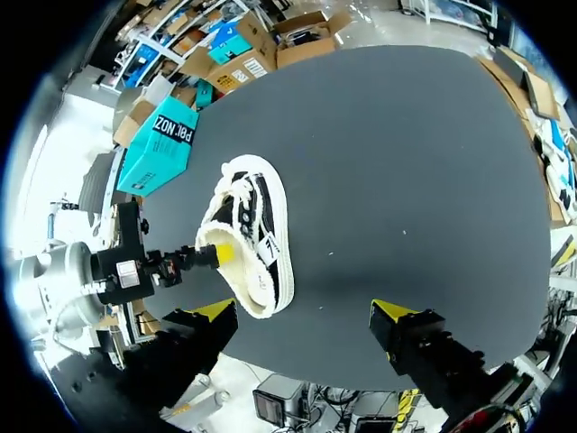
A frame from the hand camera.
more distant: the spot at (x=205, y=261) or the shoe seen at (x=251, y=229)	shoe seen at (x=251, y=229)
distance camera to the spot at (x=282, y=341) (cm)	27.7
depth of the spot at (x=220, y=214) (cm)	23.4
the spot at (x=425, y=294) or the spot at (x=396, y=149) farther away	spot at (x=396, y=149)
